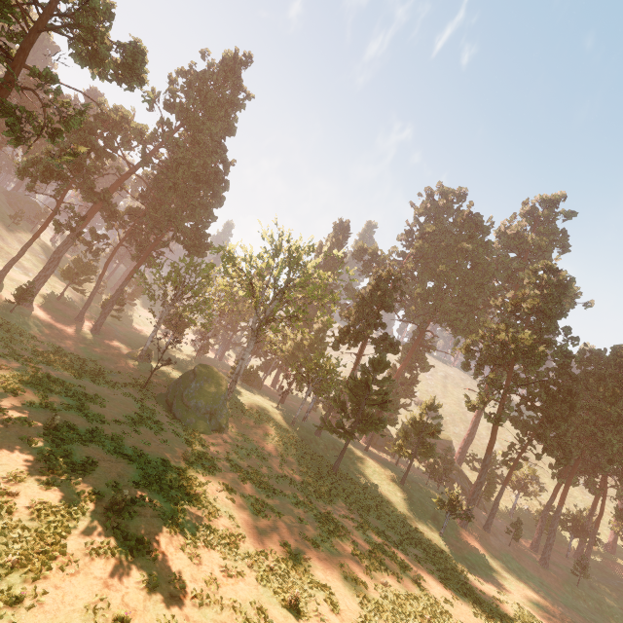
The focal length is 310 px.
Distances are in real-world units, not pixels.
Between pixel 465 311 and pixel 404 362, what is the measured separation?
13879 millimetres

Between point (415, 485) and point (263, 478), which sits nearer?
point (263, 478)

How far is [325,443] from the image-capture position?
3959 cm

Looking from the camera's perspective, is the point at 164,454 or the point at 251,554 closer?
the point at 251,554

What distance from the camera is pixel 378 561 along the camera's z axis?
2188 cm

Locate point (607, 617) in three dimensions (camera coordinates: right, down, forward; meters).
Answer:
(32.98, 34.06, 34.66)

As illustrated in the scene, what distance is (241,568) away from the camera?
14906mm

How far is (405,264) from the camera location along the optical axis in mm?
63375

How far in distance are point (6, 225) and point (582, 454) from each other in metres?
92.1

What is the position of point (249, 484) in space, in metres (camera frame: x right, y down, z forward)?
(-4.73, 13.23, 23.84)

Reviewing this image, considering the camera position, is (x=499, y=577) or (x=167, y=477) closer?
(x=167, y=477)

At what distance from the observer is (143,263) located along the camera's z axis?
143 feet

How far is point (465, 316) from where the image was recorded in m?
54.5

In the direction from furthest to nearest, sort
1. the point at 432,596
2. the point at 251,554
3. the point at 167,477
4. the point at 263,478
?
1. the point at 263,478
2. the point at 432,596
3. the point at 167,477
4. the point at 251,554

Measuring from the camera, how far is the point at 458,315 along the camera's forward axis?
1964 inches

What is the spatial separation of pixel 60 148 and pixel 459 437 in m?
86.8

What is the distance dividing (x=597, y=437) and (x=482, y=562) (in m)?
24.0

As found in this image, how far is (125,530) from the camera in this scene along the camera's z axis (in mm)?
12883

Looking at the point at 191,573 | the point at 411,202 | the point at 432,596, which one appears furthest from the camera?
the point at 411,202

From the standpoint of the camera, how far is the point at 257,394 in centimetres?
4694

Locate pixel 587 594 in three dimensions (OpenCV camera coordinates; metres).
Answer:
(32.72, 33.53, 36.94)

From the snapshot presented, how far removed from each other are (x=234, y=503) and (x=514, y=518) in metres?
57.0

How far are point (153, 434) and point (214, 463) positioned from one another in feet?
16.3
